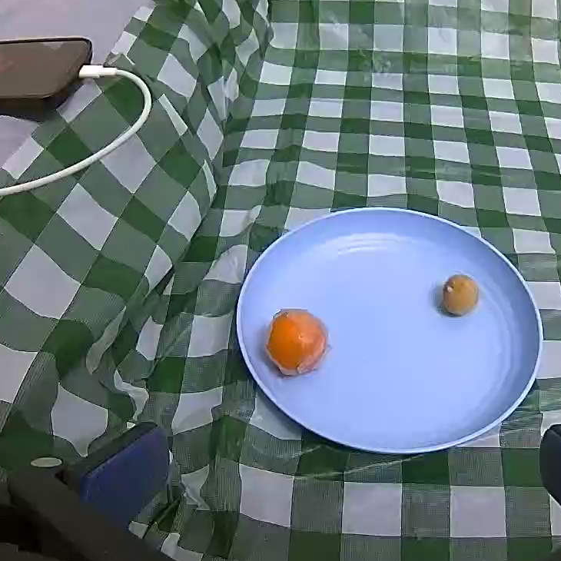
Operator: To centre the phone by extending the frame, which side should I extend, left or right?
Robot: left
Operator: After turning this image 90 degrees to the right, is the phone in the bottom or top half?
Robot: top
